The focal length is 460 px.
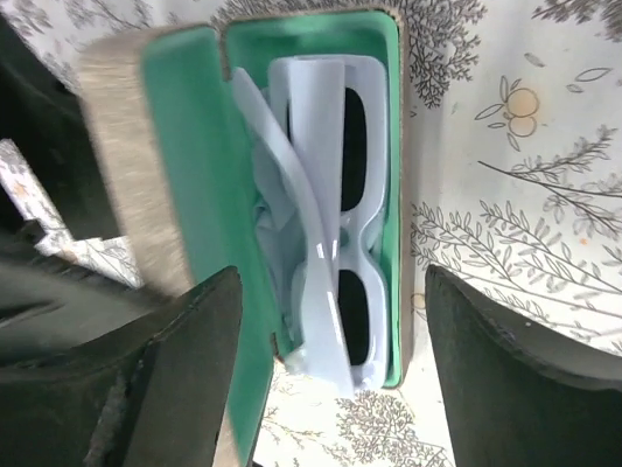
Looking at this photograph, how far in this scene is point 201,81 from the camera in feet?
0.45

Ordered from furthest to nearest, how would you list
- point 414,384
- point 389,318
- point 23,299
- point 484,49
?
point 414,384 > point 389,318 > point 484,49 > point 23,299

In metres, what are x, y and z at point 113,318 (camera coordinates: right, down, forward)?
(-0.055, 0.024, 0.132)

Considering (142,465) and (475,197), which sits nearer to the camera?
(142,465)

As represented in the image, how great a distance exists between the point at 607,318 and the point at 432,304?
74 millimetres

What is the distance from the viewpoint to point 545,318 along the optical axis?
174 mm

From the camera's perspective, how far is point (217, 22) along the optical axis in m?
0.20

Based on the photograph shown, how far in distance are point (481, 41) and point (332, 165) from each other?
0.215ft

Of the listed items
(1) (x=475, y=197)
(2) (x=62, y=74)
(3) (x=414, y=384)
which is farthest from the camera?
(2) (x=62, y=74)

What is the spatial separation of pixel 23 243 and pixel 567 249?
17.3 cm

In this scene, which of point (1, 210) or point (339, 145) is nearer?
point (339, 145)

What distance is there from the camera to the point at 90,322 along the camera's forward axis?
132 millimetres

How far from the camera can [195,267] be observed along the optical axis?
135mm

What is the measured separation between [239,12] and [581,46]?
13.5 centimetres

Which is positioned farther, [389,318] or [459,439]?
[389,318]

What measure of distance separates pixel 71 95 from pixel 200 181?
8.9 centimetres

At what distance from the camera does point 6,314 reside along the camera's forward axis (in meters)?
0.13

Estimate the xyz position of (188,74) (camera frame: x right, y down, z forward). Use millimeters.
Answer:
(-34, -45, 128)

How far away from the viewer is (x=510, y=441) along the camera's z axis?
0.08 metres

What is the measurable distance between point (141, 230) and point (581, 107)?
0.14 m

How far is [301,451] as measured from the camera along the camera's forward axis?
29.3 cm

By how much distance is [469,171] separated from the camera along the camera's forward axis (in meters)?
0.17

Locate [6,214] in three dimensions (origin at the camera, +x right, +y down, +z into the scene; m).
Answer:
(-0.129, -0.008, 0.200)
